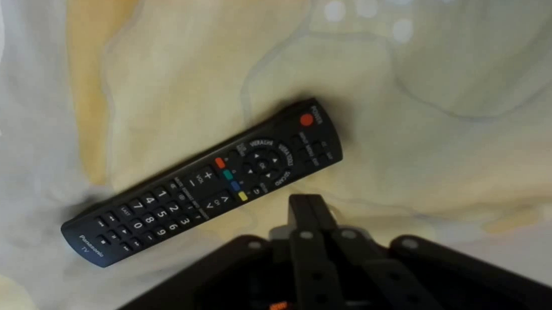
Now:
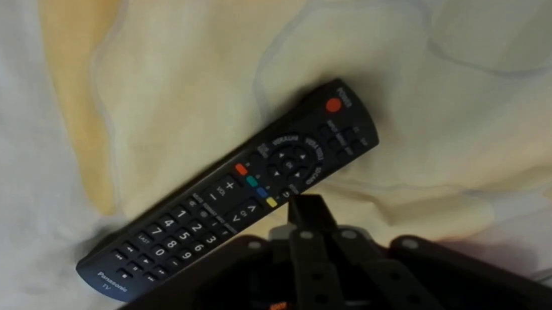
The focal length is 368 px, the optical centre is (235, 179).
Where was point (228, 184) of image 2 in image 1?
[207, 173]
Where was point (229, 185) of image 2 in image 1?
[207, 174]
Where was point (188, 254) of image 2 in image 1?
[162, 231]
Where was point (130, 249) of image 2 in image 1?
[111, 218]
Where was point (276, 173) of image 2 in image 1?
[250, 170]
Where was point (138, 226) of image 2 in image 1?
[122, 199]
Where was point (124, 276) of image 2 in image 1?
[102, 242]
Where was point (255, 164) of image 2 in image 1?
[232, 160]
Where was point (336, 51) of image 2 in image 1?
[315, 74]
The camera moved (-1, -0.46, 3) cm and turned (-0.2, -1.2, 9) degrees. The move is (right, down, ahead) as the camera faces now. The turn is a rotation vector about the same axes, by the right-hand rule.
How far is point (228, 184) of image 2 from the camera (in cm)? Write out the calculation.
Match in image 1: (207, 173)
Lens distortion: small
Without the rotation = (207, 173) rotated by (0.2, 1.2, -9) degrees = (214, 176)
Parallax in x = 214 - 228 = -14 px
Pixels from centre = 214 - 235 = -21 px
Depth = (focal length × move right - pixels from centre × move ahead) / parallax = (368 × (-1) - (-21) × 3) / (-14) = (-368 - (-63)) / (-14) = -305 / (-14) = 21.8 cm
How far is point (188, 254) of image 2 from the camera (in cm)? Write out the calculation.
Match in image 1: (162, 231)
Lens distortion: small
Without the rotation = (162, 231) rotated by (0.2, 1.2, -9) degrees = (179, 240)
Parallax in y = 240 - 254 = -14 px
Pixels from centre = 240 - 179 = 61 px
Depth = (focal length × move down - pixels from centre × move ahead) / parallax = (368 × (-0.46) - 61 × 3) / (-14) = (-169.28 - 183) / (-14) = -352.28 / (-14) = 25.2 cm
